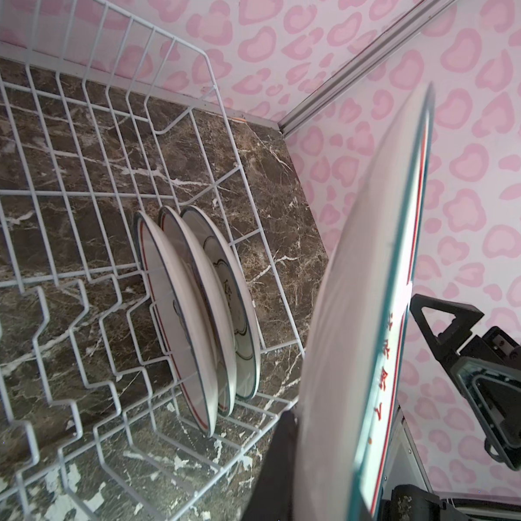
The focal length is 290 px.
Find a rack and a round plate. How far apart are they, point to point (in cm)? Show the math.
Rack: pixel (44, 145), depth: about 32.2 cm
Round plate: pixel (215, 245), depth: about 25.2 cm
Difference across the image: about 23.5 cm
Depth difference = 32.2 - 25.2 = 7.0 cm
Distance = sqrt(difference across the image^2 + depth difference^2) = sqrt(23.5^2 + 7.0^2) = 24.5 cm
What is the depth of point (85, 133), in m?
0.36
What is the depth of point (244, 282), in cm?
24.1
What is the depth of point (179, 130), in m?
0.48
